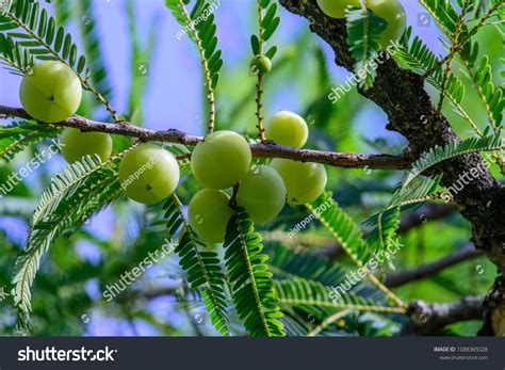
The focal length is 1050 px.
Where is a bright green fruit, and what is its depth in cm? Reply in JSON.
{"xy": [50, 92], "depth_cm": 48.2}
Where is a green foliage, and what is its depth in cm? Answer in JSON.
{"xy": [62, 218], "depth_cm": 50.3}
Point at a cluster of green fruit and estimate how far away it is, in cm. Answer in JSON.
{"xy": [206, 159], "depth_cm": 48.6}
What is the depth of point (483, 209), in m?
0.544
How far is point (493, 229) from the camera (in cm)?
55.0
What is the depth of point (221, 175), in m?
0.489
